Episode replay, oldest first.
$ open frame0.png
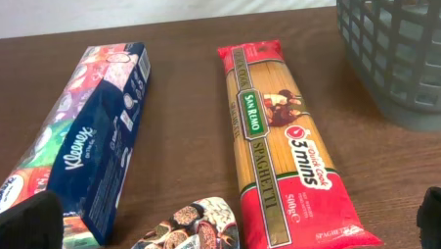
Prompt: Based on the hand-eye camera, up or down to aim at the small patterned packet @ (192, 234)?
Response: down

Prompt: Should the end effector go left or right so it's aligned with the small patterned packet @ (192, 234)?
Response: left

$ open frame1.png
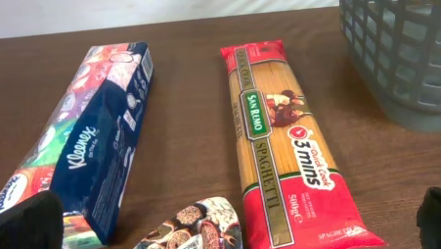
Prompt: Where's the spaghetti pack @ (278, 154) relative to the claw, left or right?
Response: right

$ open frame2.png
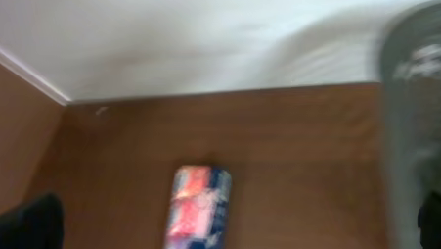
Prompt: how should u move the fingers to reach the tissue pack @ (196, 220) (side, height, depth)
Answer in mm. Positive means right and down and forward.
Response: (-96, 303, 273)

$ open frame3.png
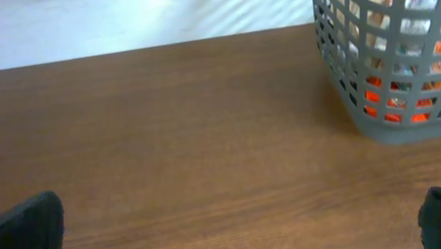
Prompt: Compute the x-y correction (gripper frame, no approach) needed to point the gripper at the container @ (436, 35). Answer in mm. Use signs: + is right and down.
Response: (149, -1)

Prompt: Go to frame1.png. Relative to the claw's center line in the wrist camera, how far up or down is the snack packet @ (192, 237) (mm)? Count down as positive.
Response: 80

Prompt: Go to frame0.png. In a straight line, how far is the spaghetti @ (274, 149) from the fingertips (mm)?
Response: 195

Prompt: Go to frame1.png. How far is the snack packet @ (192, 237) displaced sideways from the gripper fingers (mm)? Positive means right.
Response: -38

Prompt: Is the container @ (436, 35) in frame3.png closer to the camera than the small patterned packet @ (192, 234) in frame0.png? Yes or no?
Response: no

